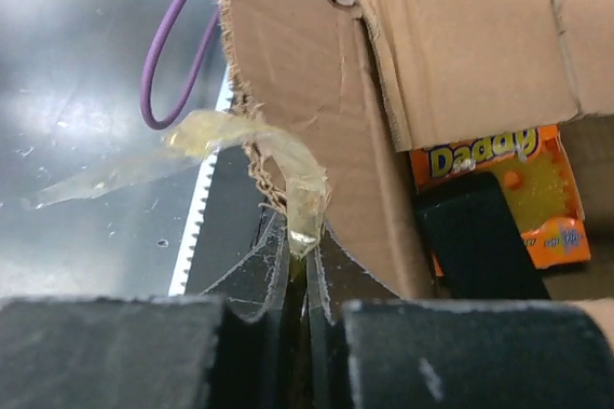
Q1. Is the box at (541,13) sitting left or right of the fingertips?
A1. The box at (541,13)? right.

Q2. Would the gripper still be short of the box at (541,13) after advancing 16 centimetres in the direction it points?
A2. no

